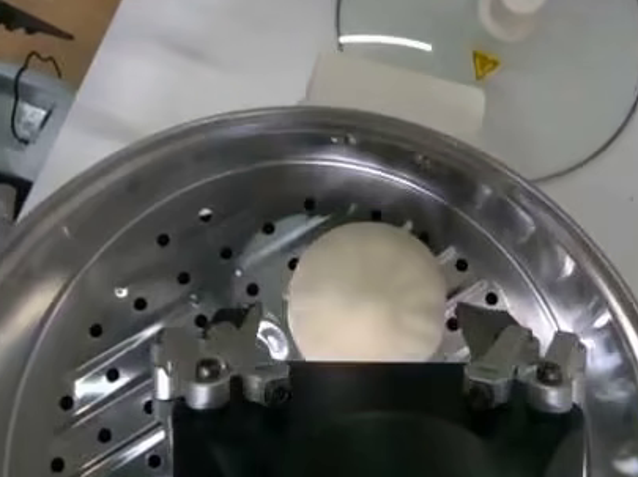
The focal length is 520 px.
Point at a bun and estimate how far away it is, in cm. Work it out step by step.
Position in the image: (363, 298)
Endpoints: (287, 292), (446, 292)
Apparent span = 446 - 287 = 159 px
Physical span ~ 7.6 cm
Distance from the camera = focal length * physical span / apparent span = 520 * 7.6 / 159 = 24.9 cm
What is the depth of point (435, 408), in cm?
14.5
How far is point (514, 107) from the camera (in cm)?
45.1
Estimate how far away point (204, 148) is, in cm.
24.1
